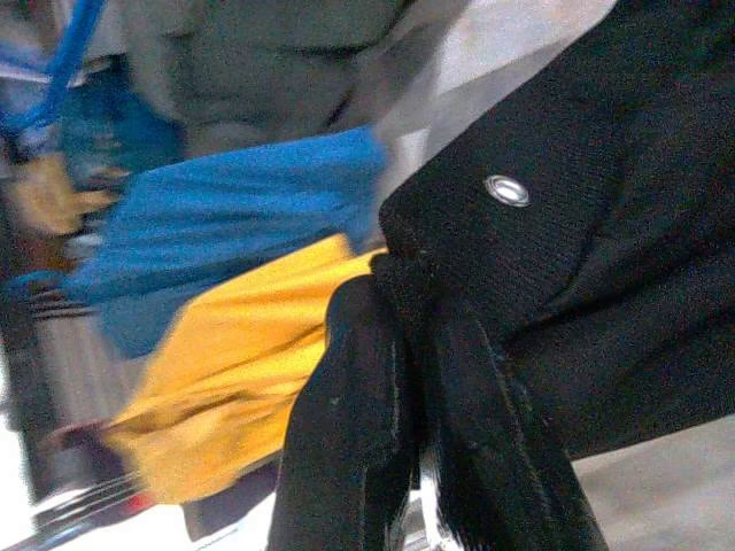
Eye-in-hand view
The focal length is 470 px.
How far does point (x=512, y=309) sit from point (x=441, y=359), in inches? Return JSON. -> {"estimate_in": 1.3}
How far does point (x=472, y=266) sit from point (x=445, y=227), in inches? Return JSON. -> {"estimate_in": 0.4}
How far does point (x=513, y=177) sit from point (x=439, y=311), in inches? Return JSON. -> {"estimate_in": 1.7}
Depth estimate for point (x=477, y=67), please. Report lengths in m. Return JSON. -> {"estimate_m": 0.888}
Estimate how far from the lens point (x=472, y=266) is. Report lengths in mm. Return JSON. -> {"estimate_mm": 95}
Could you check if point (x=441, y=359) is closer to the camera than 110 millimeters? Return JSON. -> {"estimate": true}
